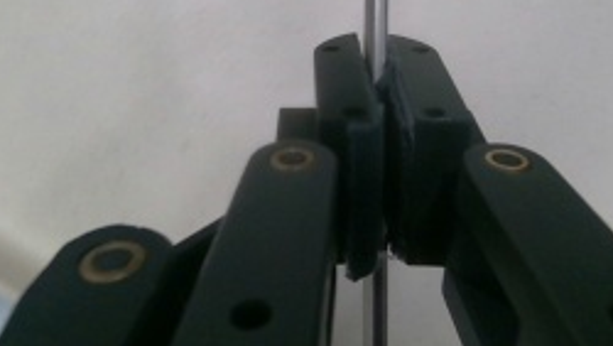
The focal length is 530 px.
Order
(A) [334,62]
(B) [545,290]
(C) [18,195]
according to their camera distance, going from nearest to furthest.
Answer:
(B) [545,290]
(A) [334,62]
(C) [18,195]

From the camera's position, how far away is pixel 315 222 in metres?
0.069

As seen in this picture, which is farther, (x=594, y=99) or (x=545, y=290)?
(x=594, y=99)

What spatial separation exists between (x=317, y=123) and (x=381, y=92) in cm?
1.8

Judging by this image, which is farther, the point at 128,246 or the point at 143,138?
the point at 143,138

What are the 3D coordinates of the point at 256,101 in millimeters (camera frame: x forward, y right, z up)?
(142, -13, 19)

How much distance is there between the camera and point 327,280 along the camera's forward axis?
62 mm

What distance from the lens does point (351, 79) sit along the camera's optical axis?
9.8 cm

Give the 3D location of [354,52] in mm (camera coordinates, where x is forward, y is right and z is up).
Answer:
(107, 10, 25)

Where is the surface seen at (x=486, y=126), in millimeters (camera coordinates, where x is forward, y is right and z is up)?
(149, 52, 13)

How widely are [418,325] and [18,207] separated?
10.7 centimetres

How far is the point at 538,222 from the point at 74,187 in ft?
0.367

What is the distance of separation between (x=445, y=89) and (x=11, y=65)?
0.108 metres

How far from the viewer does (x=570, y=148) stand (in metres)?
0.152

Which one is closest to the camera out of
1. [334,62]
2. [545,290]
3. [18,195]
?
[545,290]

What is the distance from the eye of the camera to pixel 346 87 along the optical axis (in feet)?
0.314

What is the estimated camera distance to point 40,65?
136 mm

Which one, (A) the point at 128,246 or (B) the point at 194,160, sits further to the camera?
(B) the point at 194,160

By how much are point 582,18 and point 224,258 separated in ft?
0.460

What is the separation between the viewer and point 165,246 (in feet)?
0.225

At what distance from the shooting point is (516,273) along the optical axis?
6.4 cm

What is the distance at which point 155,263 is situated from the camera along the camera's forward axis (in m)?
0.065

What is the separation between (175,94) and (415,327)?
3.52 inches
